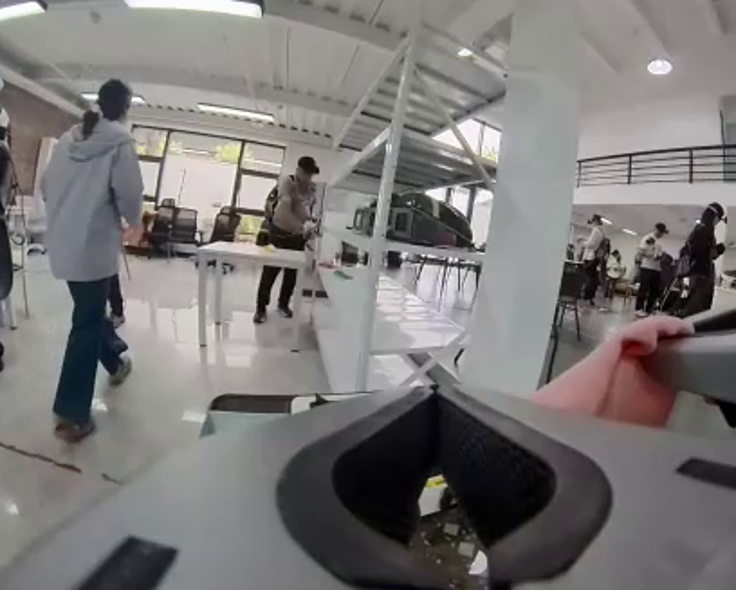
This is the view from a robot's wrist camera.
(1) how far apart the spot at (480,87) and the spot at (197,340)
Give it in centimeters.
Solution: 268.4 centimeters
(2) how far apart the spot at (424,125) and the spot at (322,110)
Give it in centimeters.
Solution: 262.1 centimeters
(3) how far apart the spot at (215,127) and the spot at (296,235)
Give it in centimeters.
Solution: 377.9 centimeters
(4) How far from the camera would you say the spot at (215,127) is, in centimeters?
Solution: 440.5 centimeters
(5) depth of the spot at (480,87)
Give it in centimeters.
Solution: 101.7 centimeters
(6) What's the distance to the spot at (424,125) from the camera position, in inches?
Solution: 64.6 inches
